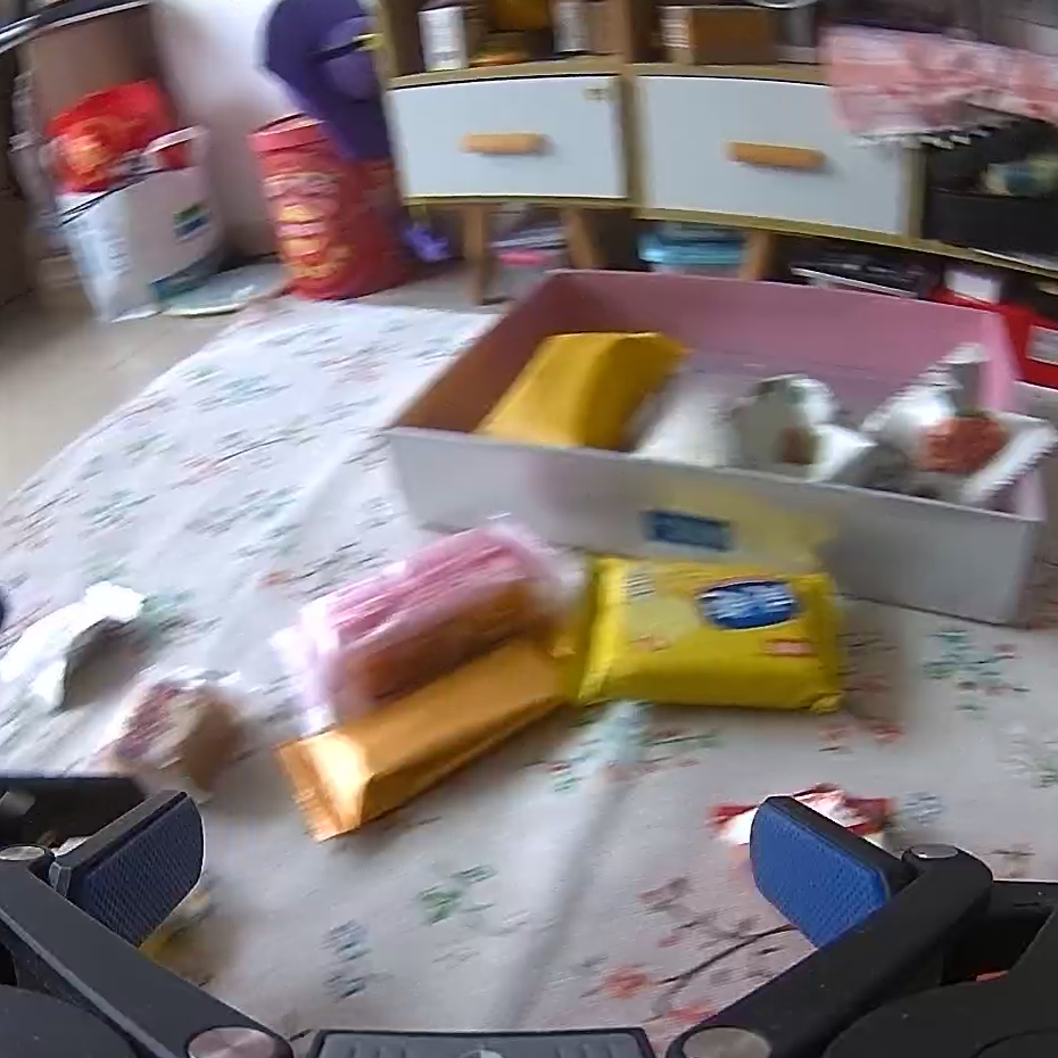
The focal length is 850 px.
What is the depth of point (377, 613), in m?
0.281
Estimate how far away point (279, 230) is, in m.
1.446
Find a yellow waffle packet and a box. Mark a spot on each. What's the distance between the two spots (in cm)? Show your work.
Yellow waffle packet: at (680, 629), depth ≈ 25.5 cm
Box: at (699, 33), depth ≈ 89.0 cm
Difference across the image ≈ 77.2 cm
Depth difference = 89.0 - 25.5 = 63.5 cm
Distance = √(difference across the image² + depth difference²) = √(77.2² + 63.5²) = 100.0 cm
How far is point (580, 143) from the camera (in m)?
1.061
